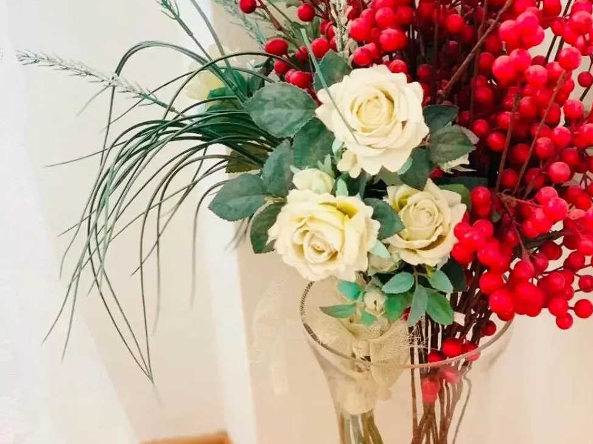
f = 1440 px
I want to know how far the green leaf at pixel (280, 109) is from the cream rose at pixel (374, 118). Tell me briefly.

I get 0.089 meters.

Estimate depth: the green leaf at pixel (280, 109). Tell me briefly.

It's 1.065 meters away.

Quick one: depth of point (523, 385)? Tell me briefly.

That's 1.581 meters.

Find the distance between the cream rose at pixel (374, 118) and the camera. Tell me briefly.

Depth: 1.010 meters.

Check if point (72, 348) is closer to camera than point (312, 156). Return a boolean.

false

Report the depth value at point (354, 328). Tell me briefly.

Roughly 1.171 meters from the viewpoint.

